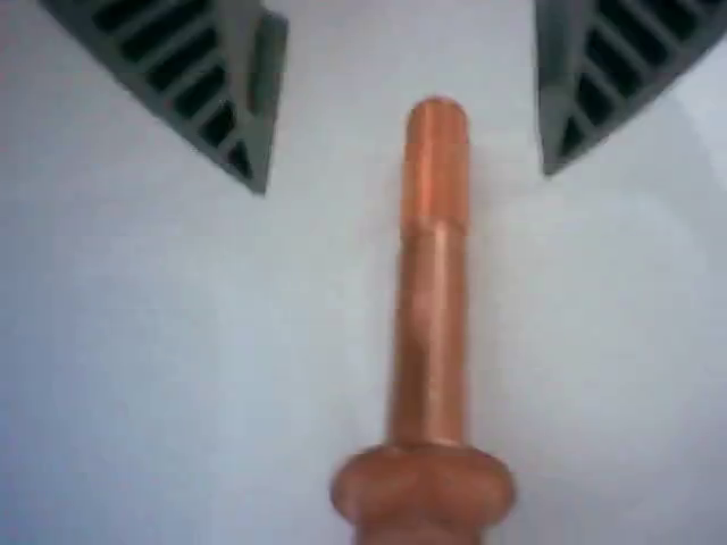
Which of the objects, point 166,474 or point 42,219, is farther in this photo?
point 166,474

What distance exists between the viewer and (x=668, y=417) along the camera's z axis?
229 millimetres

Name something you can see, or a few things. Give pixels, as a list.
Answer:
- copper bolt (432, 318)

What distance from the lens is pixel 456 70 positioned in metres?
0.146

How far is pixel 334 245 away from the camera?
0.584 feet

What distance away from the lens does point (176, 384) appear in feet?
0.705

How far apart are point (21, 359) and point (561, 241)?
0.213m

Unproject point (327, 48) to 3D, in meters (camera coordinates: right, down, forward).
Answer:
(-0.010, -0.062, 0.143)

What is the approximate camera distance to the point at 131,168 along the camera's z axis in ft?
0.531

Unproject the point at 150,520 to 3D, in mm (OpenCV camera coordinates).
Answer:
(-111, 130, 270)

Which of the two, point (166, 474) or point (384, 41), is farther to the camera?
point (166, 474)

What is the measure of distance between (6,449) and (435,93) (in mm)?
246

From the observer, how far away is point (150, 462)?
0.244 metres

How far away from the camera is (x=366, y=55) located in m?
0.144

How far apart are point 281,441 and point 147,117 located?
151 mm

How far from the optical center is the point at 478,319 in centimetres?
19.7

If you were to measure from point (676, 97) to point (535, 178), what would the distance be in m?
0.045
